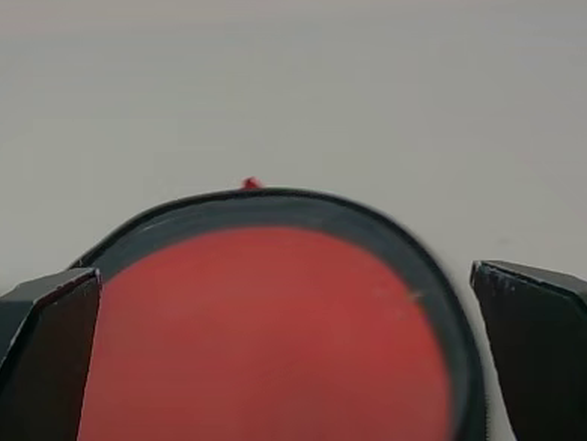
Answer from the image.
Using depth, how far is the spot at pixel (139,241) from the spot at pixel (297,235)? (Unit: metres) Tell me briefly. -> Looks like 0.065 metres.
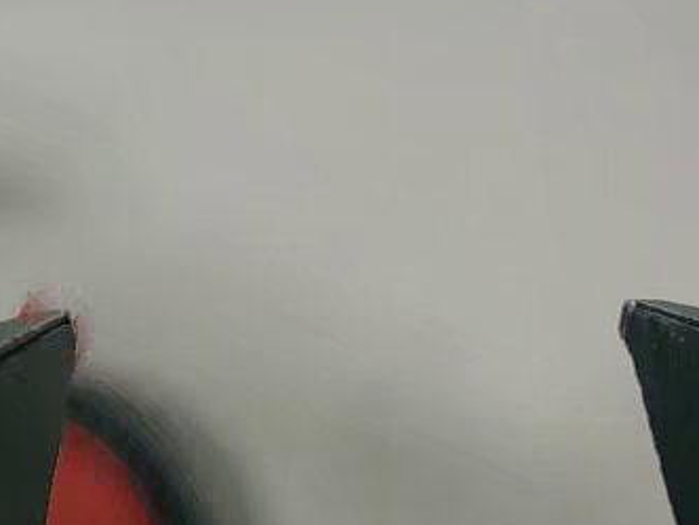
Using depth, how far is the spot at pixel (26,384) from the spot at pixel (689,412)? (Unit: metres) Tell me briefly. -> Looks like 0.071 metres.
